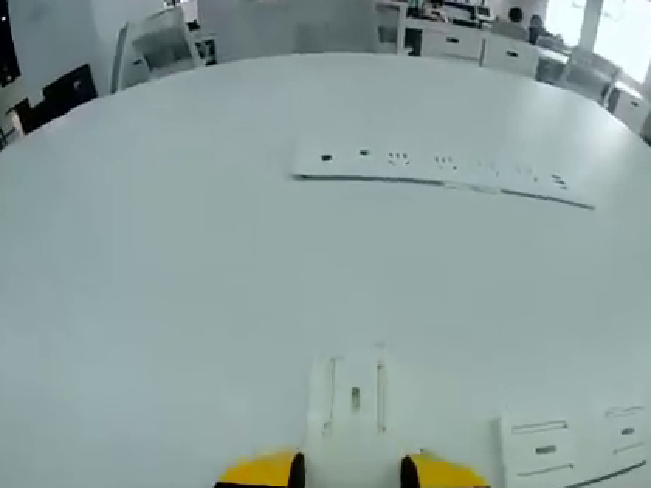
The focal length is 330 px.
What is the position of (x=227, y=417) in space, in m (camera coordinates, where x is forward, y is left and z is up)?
(0.131, 0.047, -0.078)

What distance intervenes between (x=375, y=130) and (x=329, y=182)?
0.114 meters

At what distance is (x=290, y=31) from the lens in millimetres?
840

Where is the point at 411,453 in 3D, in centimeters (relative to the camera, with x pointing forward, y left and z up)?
(11.5, -3.6, -8.8)

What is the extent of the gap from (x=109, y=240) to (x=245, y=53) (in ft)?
2.858

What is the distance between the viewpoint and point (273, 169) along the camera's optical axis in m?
0.285

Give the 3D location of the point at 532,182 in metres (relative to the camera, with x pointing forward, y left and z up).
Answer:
(0.270, -0.197, 0.068)

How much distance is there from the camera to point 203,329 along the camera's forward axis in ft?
0.552

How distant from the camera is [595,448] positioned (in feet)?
0.323

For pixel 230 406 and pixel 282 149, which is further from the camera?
pixel 282 149

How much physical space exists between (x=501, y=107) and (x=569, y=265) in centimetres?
35.1

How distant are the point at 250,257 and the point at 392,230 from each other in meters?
0.096

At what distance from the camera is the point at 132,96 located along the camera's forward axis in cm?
65.3

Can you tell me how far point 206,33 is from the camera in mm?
1692

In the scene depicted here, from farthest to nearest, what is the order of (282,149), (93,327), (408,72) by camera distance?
(408,72), (282,149), (93,327)

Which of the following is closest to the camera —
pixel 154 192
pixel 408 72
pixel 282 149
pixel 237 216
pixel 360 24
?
pixel 237 216

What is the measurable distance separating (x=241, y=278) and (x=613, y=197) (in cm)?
39.2

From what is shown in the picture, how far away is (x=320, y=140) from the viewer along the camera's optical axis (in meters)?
0.324

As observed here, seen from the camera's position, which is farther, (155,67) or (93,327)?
(155,67)

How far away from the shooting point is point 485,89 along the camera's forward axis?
1.693ft

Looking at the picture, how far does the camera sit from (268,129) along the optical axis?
0.357 metres

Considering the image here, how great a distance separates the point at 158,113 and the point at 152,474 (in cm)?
53.8

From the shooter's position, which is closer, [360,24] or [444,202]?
[444,202]
